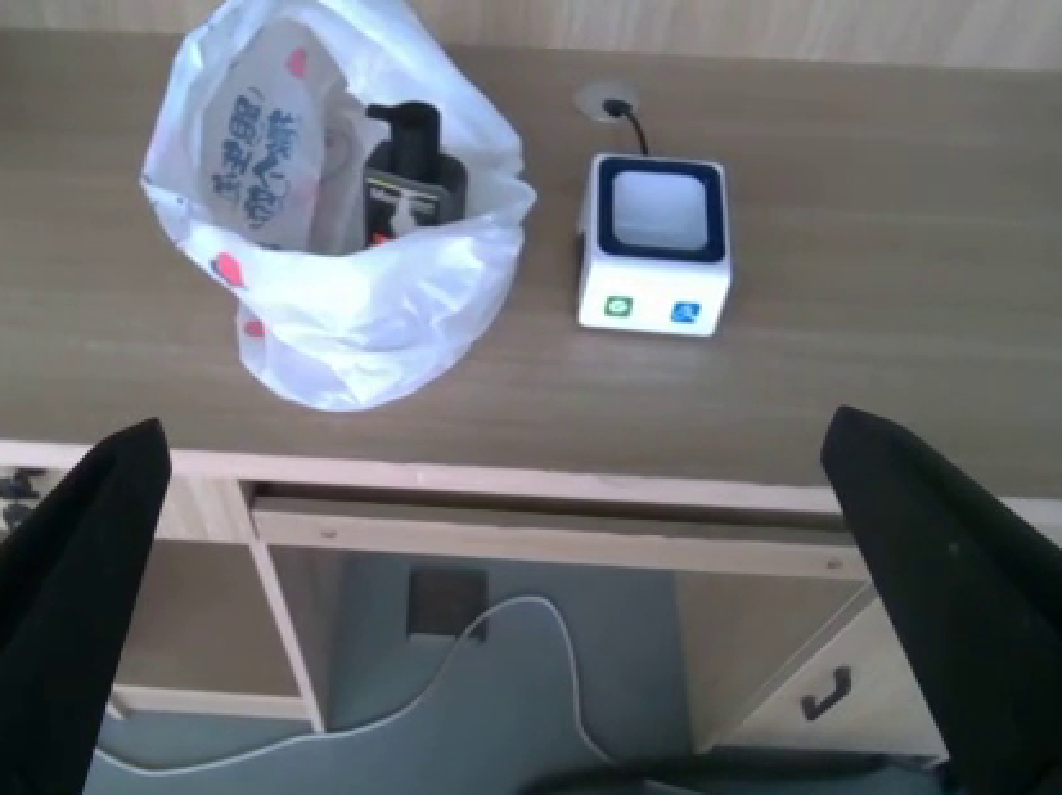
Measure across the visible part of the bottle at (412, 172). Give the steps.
True size: about 6.2 cm
Edge pixels: (367, 176), (464, 169)
Size in the image = sqrt((464 - 367)^2 + (176 - 169)^2) = 97 px
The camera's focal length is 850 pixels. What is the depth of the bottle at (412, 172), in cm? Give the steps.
Depth = focal length * true size / size in the image = 850 * 6.2 / 97 = 54.3 cm
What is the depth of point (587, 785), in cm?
111.6
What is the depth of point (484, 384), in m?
0.57
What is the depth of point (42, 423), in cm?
54.7
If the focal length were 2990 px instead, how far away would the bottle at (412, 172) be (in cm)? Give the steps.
Depth = focal length * true size / size in the image = 2990 * 6.2 / 97 = 191.1 cm
